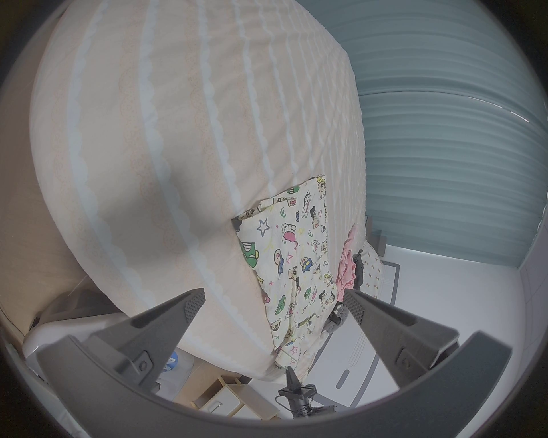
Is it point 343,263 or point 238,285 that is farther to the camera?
point 343,263

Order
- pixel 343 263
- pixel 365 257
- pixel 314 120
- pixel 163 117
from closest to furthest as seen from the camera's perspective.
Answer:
pixel 163 117
pixel 314 120
pixel 343 263
pixel 365 257

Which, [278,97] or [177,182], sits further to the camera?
[278,97]

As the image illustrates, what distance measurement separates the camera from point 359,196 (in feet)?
3.017

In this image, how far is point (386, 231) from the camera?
1.576 meters

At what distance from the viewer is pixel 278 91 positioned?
0.225 m

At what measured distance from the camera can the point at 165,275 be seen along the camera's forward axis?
0.452 feet

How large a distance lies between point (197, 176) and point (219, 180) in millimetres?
29

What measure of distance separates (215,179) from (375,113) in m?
1.487

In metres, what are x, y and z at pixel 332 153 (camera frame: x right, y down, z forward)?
(0.199, -0.221, 0.453)

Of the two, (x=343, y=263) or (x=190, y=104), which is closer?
(x=190, y=104)

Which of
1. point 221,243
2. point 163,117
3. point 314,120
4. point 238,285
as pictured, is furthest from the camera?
point 314,120

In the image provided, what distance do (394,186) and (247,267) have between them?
1.619m

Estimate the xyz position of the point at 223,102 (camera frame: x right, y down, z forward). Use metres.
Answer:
(-0.066, -0.154, 0.157)

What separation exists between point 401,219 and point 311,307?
1.604 m

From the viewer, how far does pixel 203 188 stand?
0.163 metres

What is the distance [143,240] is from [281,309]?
0.309m

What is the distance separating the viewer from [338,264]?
0.705 m

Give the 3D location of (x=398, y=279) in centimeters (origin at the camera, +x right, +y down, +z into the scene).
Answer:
(128.5, 62.3, 117.0)

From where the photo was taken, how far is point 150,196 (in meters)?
0.119

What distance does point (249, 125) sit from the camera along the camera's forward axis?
0.646 feet

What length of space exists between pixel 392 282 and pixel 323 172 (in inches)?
60.06

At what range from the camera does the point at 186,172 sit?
14.4 centimetres
